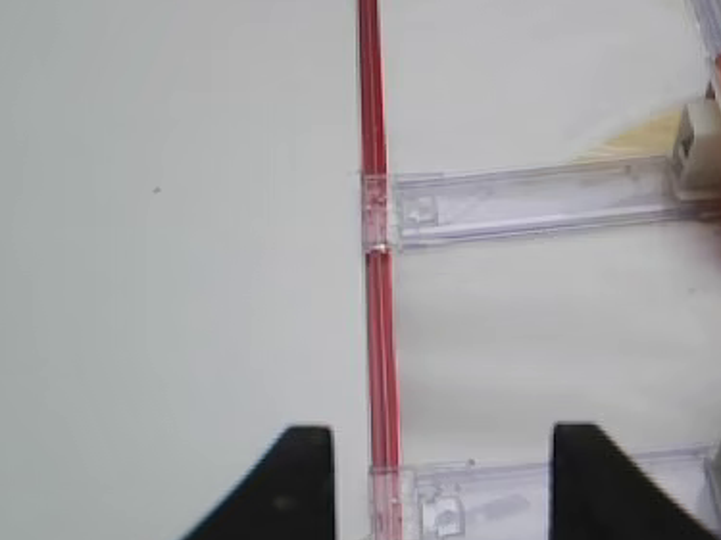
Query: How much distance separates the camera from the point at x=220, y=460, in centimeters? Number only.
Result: 34.4
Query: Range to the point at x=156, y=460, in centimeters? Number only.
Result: 34.8
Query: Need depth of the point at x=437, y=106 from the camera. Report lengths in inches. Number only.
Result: 16.8
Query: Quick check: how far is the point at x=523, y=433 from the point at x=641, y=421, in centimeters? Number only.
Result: 4.3
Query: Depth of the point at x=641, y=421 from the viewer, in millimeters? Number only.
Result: 334
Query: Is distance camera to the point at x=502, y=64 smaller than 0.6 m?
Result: yes
